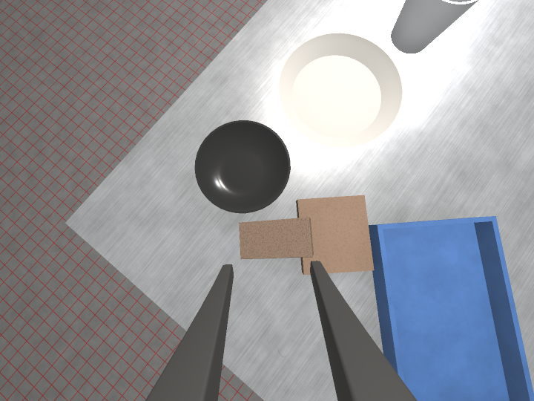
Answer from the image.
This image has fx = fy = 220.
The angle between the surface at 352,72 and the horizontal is 0 degrees.
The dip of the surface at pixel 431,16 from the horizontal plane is 81 degrees.
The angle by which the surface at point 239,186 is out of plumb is 90 degrees.
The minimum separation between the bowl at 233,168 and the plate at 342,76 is 3.0 centimeters.
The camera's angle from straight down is 8 degrees.
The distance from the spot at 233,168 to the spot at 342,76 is 23.8 centimeters.
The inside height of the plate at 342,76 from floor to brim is 2.0 centimeters.
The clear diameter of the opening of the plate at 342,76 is 19.1 centimeters.
